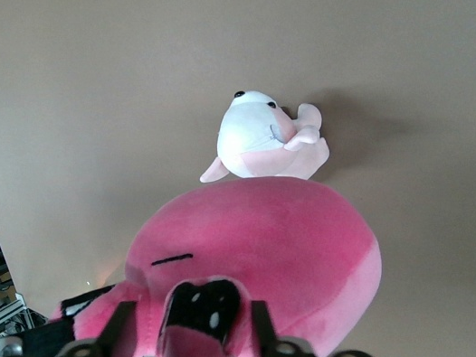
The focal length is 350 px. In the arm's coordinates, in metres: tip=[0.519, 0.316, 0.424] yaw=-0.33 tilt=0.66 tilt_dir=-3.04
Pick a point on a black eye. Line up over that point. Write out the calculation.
Black eye: at (271, 105)
Going straight down, the gripper lands at: (191, 316)
Gap right in the picture ≈ -0.109 m, after correcting for the viewing angle (in raw pixels, the point is right of the landing spot)
Gap up in the picture ≈ 0.052 m
Picture right, in the arm's axes = (cos(yaw), sin(yaw)) = (cos(-0.33), sin(-0.33)) = (0.946, -0.324)
Picture up, in the arm's axes = (-sin(yaw), cos(yaw)) = (0.324, 0.946)
Move = gap right · picture right + gap up · picture up = -0.109 · (0.946, -0.324) + 0.052 · (0.324, 0.946) = (-0.086, 0.085) m
New position = tip + move = (0.519, 0.316) + (-0.086, 0.085) = (0.433, 0.401) m
Distance to move = √((-0.086)² + 0.085²) = 0.121 m
Lined up already (within 0.02 m)? 0.121 ≥ 0.02, so no
